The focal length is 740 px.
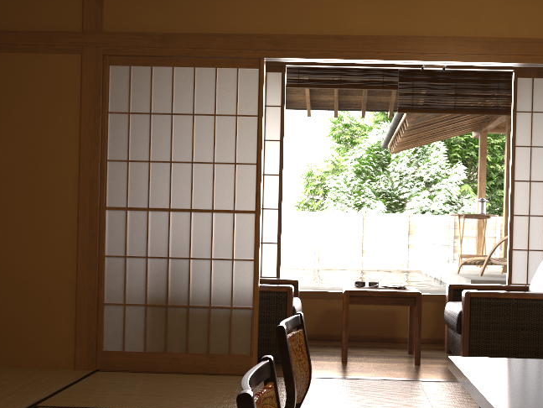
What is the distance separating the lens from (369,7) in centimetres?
456

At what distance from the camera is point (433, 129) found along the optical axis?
9.48m

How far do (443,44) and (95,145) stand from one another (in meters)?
2.20

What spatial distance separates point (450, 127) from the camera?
9.74 m

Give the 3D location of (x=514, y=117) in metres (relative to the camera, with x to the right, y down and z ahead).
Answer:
(2.02, -0.71, 6.09)

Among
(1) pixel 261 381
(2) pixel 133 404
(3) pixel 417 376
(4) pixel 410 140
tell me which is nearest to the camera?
(1) pixel 261 381

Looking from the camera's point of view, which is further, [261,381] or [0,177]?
[0,177]

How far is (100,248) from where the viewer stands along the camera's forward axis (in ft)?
15.3

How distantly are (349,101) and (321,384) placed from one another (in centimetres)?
414

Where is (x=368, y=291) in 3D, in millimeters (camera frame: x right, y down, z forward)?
(662, 599, 5026)

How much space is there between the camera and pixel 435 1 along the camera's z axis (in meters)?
4.52

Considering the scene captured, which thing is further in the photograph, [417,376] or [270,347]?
[270,347]

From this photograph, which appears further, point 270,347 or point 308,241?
point 308,241

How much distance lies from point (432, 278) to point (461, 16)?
221 inches

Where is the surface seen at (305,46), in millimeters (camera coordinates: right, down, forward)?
(209, -950, 4561)

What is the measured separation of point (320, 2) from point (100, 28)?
136cm

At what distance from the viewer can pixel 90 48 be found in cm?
469

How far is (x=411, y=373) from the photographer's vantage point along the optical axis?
467 centimetres

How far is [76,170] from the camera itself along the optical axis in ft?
15.3

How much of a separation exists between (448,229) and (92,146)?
8.47m

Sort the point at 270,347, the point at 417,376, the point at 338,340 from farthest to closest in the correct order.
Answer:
the point at 338,340, the point at 270,347, the point at 417,376

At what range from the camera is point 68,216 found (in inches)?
184

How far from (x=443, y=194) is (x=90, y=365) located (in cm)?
1333
